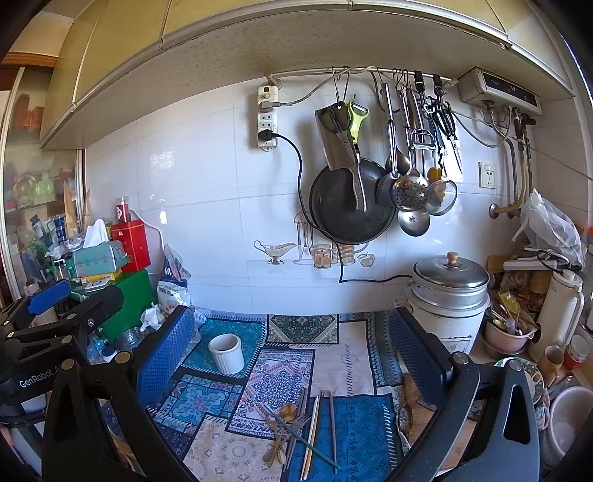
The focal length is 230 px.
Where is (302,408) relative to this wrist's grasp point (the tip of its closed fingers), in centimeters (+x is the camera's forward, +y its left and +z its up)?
(31.2, -2.8, -34.8)

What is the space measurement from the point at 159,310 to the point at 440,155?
3.475ft

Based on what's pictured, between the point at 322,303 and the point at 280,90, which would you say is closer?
the point at 280,90

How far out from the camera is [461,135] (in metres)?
0.514

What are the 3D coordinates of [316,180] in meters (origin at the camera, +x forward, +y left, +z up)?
(0.581, -0.070, 0.172)

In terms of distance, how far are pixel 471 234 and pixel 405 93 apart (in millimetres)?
492

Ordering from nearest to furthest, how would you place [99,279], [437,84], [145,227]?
[437,84] < [99,279] < [145,227]

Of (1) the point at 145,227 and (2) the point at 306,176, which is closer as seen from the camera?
(2) the point at 306,176

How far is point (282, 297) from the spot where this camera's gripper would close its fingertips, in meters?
0.635

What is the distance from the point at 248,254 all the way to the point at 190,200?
0.275m

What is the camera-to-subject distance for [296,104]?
58.1cm

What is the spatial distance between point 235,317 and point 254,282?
0.165 meters

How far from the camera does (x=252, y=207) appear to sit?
68.5cm

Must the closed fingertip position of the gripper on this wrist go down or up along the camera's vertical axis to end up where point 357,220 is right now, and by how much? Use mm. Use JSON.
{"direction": "up", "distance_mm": 101}

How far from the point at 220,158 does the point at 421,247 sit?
691mm

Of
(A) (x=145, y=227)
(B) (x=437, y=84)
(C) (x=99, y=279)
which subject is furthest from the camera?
(A) (x=145, y=227)

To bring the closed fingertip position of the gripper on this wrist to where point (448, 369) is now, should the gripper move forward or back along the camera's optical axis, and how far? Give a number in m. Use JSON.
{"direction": "back", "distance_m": 0.071}

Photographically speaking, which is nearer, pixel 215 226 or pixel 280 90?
pixel 280 90

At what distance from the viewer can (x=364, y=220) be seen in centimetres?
57.8

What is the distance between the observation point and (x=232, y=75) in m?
0.527

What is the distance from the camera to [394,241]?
0.643m

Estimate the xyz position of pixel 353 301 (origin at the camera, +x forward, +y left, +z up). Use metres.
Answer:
(0.712, -0.207, -0.185)

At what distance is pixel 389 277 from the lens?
2.209ft

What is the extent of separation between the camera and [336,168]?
54.7 centimetres

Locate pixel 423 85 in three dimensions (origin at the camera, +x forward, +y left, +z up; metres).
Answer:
(0.432, -0.366, 0.439)

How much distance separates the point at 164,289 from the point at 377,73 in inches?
37.65

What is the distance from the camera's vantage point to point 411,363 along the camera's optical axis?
81 mm
